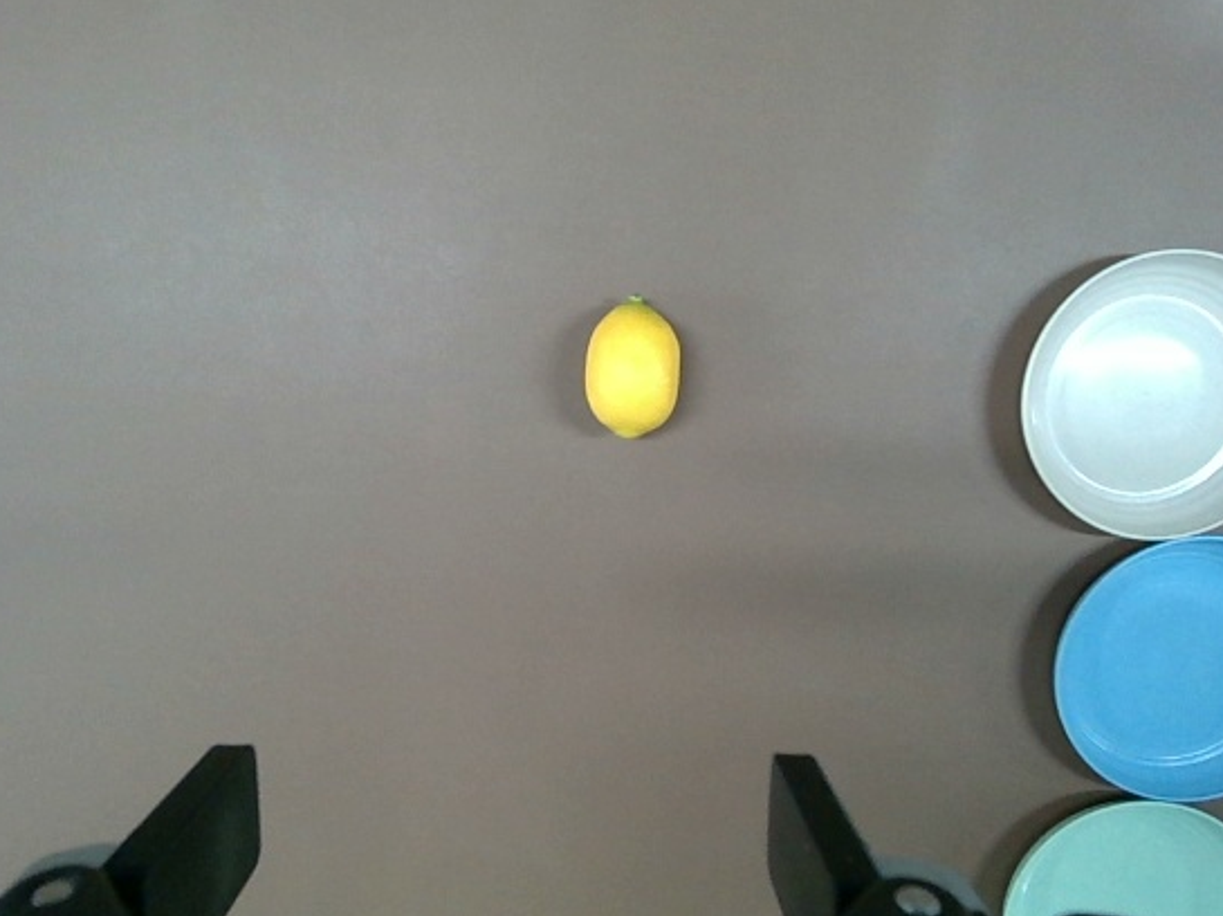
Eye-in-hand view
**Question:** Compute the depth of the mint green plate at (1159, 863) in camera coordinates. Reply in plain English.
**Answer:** From where the picture was taken, the mint green plate at (1159, 863) is about 0.645 meters away.

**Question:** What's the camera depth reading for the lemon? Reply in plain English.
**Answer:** Relative to the camera, the lemon sits at a depth of 0.552 meters.

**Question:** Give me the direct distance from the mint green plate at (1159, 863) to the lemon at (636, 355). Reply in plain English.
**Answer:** Going straight from the mint green plate at (1159, 863) to the lemon at (636, 355) covers 0.550 meters.

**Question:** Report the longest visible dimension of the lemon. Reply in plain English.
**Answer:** The real-world length of the lemon comes to approximately 0.092 meters.

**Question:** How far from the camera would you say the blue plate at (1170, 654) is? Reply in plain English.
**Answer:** The blue plate at (1170, 654) is at a depth of 0.630 meters.

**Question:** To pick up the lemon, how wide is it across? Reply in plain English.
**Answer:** A gripper closing on the lemon needs an opening of about 0.059 meters.

